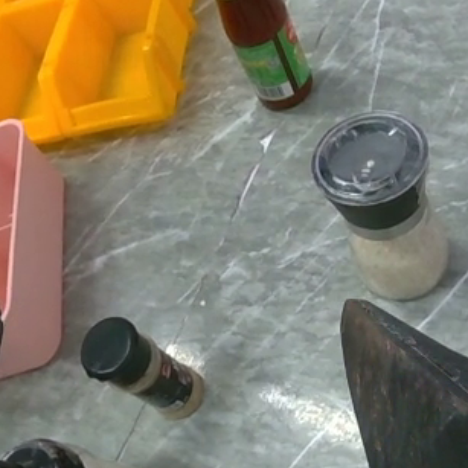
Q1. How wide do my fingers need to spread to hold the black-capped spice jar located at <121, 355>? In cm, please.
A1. 3.5 cm.

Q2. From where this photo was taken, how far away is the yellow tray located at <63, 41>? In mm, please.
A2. 618 mm.

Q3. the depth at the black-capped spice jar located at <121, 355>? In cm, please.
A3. 36.2 cm.

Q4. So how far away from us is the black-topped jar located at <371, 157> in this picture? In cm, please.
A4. 32.4 cm.

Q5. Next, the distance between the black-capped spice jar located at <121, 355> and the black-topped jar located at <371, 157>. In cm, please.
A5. 18.5 cm.

